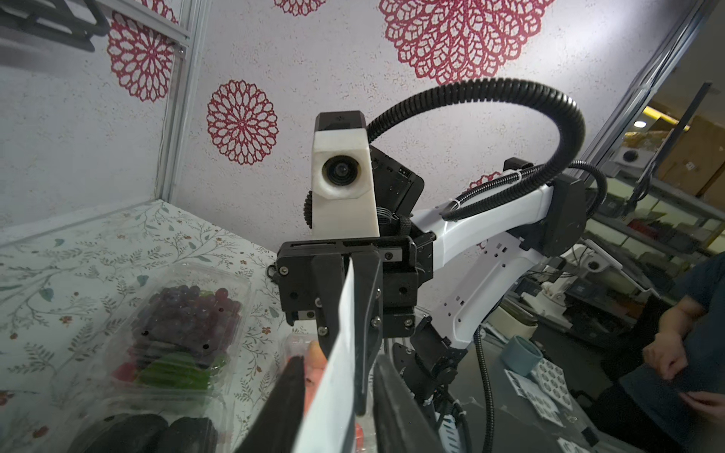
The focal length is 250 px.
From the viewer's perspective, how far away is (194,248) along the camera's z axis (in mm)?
607

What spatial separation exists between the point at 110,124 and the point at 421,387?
742 mm

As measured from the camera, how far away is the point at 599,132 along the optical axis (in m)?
0.606

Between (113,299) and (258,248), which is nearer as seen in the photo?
(113,299)

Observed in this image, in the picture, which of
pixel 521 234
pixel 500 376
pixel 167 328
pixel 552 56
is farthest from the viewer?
pixel 500 376

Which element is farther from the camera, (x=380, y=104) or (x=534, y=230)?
(x=380, y=104)

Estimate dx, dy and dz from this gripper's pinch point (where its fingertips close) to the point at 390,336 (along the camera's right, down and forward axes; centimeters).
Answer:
(2.8, 1.5, 6.3)

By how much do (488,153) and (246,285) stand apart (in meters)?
0.665

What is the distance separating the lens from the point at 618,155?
22.66 inches

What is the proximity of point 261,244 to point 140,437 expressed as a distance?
1.891 ft

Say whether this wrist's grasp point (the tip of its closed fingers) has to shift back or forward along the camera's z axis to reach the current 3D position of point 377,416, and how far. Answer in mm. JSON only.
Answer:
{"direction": "back", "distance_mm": 24}

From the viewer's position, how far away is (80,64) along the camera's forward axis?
1.488ft

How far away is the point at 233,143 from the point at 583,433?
1.138 meters

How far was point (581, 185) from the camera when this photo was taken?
1.013 feet

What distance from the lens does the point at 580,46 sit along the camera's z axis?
1.861 feet

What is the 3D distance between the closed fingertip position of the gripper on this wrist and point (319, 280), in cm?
5.1

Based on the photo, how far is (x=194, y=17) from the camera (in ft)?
2.060

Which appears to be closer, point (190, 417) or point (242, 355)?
point (190, 417)

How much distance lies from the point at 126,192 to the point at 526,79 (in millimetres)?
1011

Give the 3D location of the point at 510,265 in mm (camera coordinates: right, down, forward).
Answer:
(245, 57, 373)

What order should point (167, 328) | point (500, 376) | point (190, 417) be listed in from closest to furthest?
point (190, 417)
point (167, 328)
point (500, 376)

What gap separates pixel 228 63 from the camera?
66.7 cm

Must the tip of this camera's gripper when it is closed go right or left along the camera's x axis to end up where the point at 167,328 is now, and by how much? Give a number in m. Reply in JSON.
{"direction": "left", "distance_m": 0.230}

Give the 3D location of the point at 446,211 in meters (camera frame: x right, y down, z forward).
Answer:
(0.111, -0.012, 0.276)

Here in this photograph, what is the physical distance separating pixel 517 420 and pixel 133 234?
94.3 cm

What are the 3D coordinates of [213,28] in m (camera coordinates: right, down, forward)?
(-0.335, -0.470, 0.649)

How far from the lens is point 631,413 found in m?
0.873
